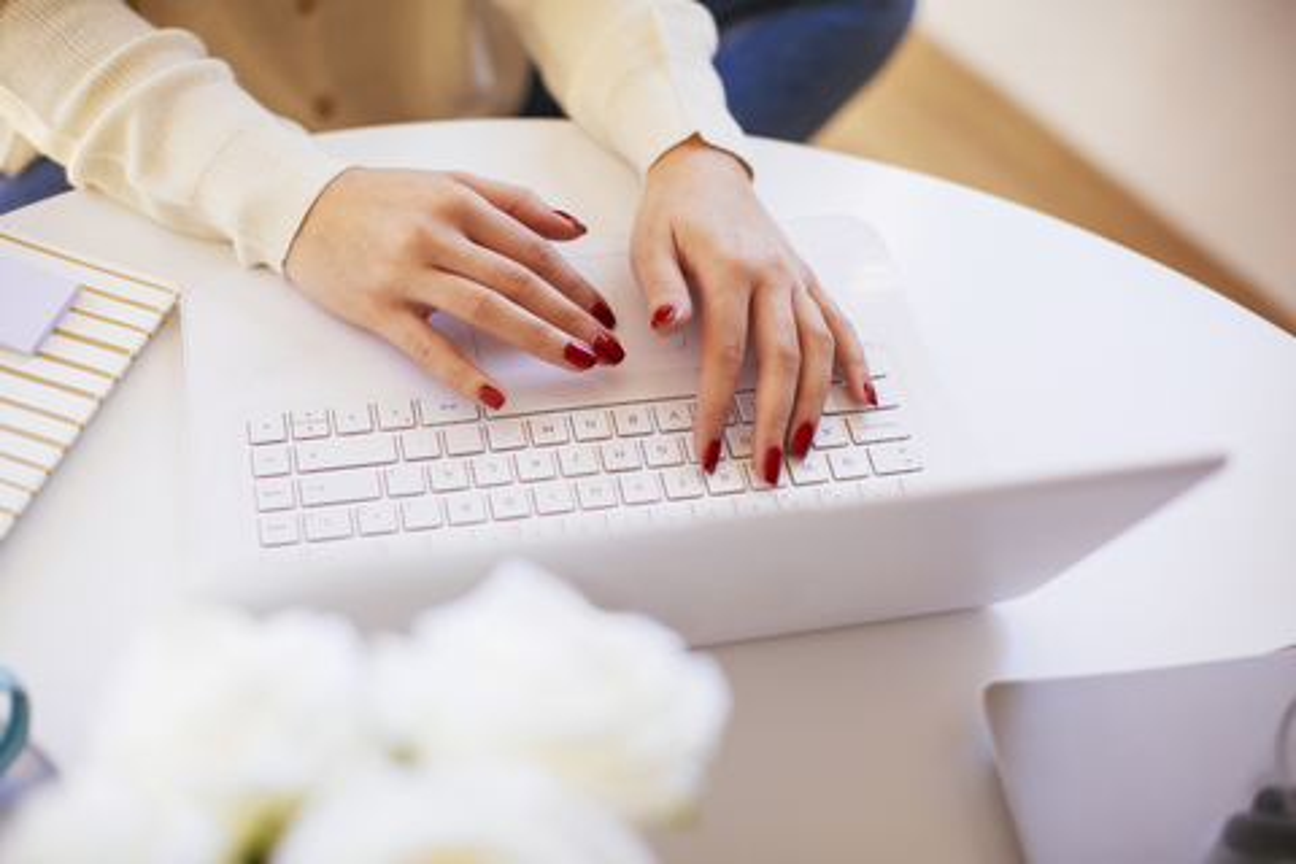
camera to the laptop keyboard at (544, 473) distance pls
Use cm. 52.8cm
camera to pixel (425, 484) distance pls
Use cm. 52.0cm
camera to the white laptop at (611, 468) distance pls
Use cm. 53.3cm
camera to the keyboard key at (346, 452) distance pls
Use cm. 52.5cm
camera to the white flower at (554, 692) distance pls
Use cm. 27.3cm
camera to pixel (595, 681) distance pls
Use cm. 27.4cm
